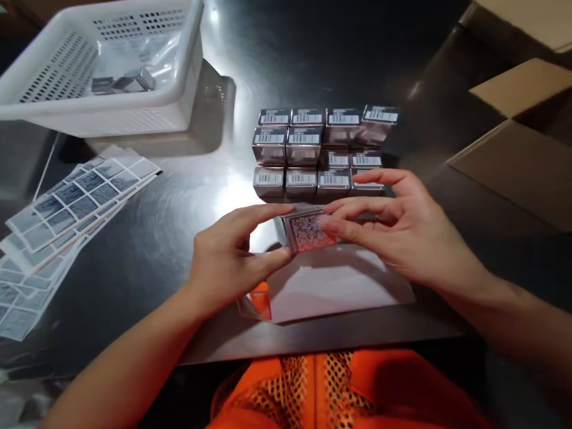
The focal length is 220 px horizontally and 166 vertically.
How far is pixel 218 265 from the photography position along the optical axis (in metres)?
0.183

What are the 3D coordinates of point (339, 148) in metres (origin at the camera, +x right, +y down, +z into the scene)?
(0.074, -0.123, 0.303)

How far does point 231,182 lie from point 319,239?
8.64 inches

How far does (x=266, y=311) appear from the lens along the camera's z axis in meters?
0.247

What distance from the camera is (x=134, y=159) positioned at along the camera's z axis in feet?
1.207

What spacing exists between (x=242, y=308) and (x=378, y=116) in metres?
0.333

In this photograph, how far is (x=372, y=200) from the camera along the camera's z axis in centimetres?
19.7

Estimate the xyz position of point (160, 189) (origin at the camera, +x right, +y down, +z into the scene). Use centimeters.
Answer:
(-21.2, -5.6, 34.9)

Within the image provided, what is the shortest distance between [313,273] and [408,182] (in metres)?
0.150

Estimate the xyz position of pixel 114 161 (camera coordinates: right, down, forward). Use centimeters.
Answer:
(-31.6, -12.8, 36.8)

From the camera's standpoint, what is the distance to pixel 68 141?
411mm

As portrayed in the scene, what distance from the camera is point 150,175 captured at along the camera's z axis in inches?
13.87

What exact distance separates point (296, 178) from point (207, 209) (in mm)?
153

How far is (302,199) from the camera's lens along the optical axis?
0.342 metres

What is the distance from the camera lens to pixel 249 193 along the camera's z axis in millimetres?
347

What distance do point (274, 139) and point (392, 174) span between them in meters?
0.144

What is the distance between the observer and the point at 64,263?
0.311m
